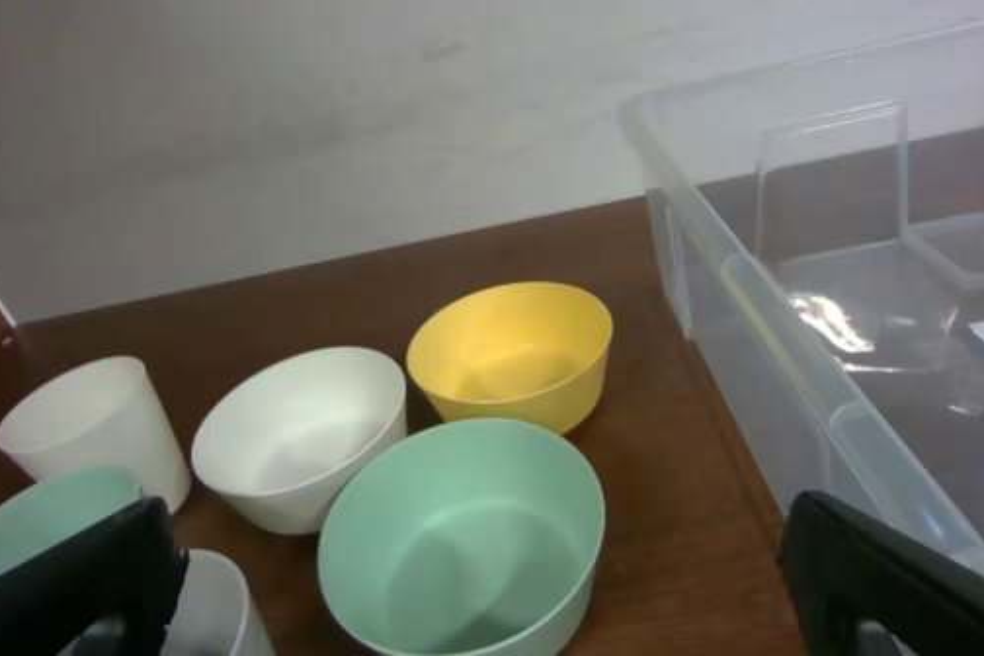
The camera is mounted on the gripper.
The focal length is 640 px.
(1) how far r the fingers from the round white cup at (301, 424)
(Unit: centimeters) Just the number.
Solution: 32.1
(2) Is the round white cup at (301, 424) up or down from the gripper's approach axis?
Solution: down
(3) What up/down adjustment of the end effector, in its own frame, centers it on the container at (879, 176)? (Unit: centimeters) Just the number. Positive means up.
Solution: -3.8
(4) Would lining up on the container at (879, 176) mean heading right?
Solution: yes
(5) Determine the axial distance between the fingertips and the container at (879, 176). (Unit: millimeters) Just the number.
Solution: 358
